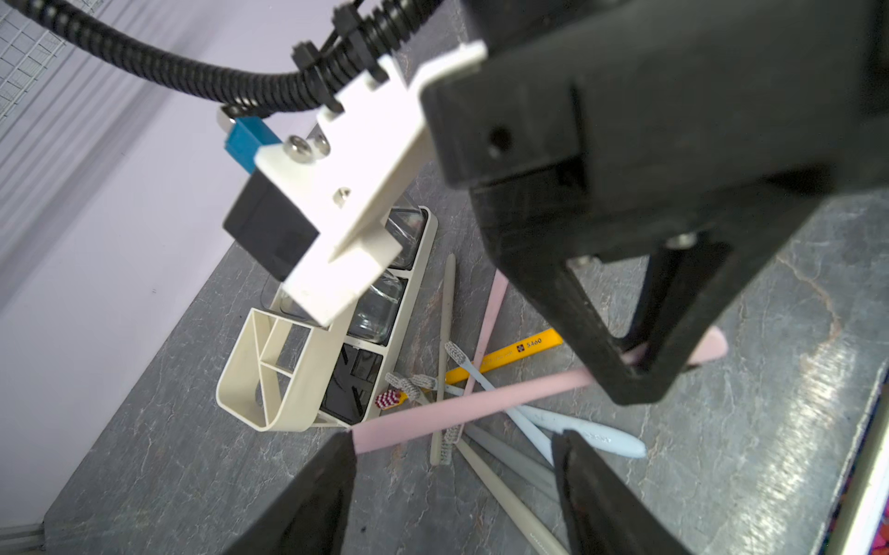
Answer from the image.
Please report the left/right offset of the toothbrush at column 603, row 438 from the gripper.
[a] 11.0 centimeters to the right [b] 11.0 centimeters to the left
a

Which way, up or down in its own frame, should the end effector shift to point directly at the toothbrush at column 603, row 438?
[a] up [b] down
b

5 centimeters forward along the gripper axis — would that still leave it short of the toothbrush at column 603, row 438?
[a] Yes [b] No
a

